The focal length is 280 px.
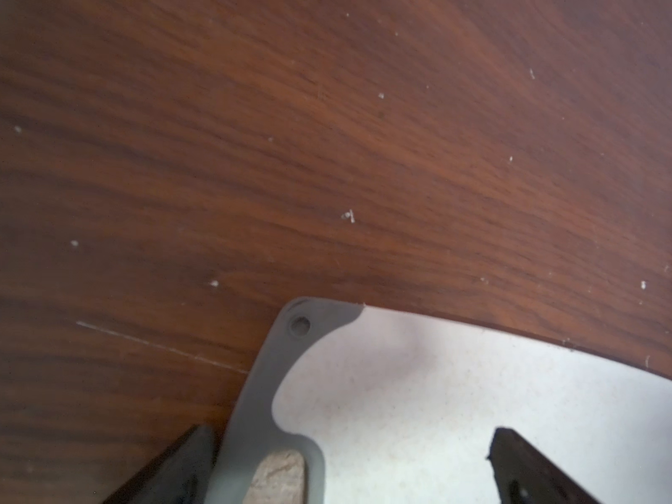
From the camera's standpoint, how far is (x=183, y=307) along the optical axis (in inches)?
3.65

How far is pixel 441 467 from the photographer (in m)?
0.12

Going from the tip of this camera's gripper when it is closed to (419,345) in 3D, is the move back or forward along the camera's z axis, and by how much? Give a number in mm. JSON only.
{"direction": "forward", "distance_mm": 23}

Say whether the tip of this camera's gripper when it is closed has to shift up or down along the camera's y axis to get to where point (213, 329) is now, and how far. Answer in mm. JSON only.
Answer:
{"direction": "up", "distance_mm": 31}

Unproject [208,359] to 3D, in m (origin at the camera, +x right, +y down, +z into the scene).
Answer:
(-0.042, 0.034, 0.094)

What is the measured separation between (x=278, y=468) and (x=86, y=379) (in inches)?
2.56

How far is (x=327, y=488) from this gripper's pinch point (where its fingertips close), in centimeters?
2.9

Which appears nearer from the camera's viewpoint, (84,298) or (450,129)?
(84,298)

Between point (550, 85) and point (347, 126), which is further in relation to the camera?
point (550, 85)

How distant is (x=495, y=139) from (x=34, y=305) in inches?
7.00

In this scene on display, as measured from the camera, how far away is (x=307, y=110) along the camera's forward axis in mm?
106

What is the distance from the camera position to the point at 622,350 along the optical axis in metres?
0.16

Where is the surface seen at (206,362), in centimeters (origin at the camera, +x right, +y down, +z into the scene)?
(-4.2, 3.4, 9.4)

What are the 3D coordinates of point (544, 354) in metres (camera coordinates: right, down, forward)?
(0.108, 0.049, 0.137)

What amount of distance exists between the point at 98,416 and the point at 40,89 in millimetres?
88

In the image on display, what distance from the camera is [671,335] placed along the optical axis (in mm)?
171

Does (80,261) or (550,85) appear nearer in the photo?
(80,261)

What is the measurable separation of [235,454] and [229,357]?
30 mm

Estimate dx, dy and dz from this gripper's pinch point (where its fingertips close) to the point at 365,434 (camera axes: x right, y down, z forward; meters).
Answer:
(0.006, 0.011, 0.013)

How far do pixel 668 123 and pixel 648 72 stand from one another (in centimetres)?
3.4

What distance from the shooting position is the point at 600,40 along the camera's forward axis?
0.505ft

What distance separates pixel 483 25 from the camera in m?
0.13

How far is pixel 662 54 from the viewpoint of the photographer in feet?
0.56

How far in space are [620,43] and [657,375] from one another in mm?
190

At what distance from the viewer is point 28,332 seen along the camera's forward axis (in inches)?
3.22
